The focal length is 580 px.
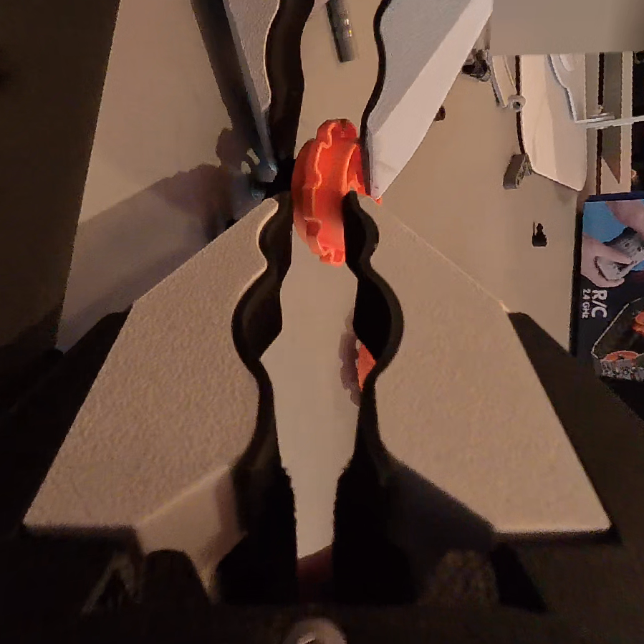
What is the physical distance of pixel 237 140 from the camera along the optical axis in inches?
6.39

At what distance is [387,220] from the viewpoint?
118mm

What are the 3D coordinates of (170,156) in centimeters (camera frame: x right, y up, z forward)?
(-3.9, 4.3, 14.4)

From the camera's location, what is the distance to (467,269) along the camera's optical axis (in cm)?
29.5

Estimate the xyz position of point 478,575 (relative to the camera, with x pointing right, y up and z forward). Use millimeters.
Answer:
(16, -25, 62)

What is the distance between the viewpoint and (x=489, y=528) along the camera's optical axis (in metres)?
0.067

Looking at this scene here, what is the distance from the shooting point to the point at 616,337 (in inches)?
17.11

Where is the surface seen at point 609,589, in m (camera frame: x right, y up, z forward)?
(0.029, -0.026, 0.062)

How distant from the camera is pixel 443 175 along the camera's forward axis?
27.1 cm

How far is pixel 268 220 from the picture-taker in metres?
0.117

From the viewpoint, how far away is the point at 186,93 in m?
0.146

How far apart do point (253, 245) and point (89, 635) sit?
0.071m

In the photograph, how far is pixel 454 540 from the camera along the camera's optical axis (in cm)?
7.0
